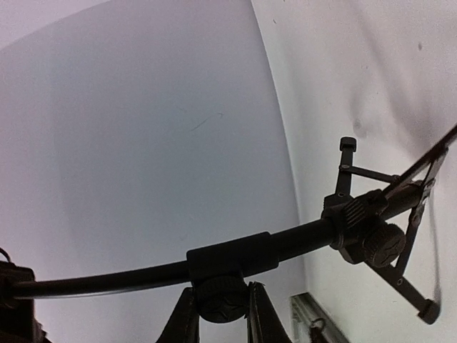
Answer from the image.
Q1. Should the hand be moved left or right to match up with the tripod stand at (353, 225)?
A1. Right.

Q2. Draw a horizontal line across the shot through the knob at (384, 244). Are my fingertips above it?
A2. No.

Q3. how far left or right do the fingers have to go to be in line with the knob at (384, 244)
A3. Right 72 mm.

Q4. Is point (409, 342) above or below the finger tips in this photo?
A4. Below.

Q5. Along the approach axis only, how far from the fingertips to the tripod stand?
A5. 16 mm.

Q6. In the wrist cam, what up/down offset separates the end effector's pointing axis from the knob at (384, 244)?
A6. Up 19 mm.

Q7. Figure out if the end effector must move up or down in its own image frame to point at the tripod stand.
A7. Up.

